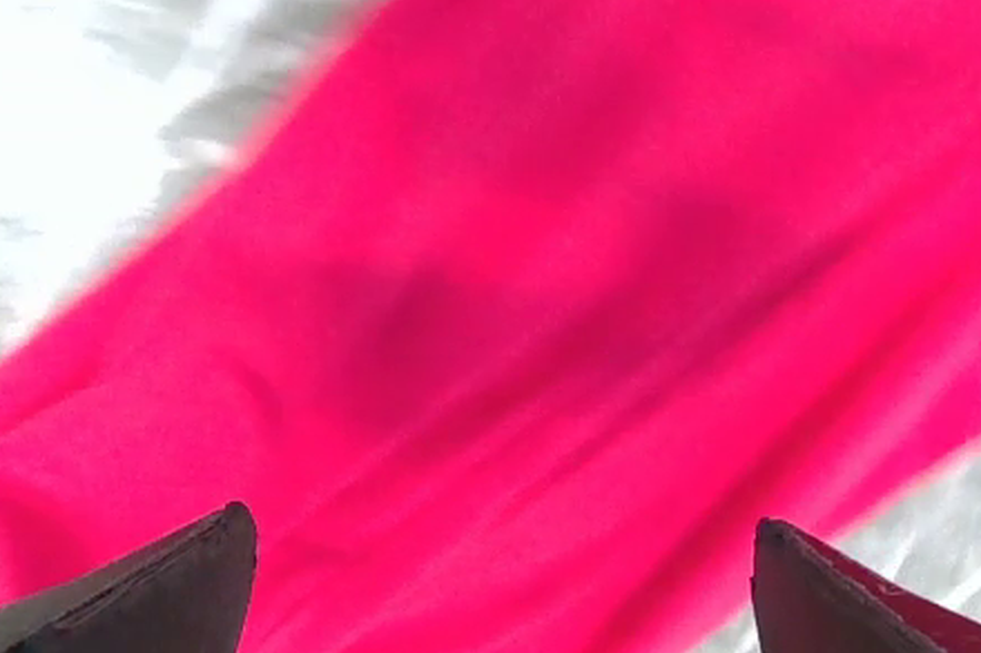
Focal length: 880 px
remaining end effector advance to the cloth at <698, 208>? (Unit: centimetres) 8.5 centimetres
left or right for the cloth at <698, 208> Right
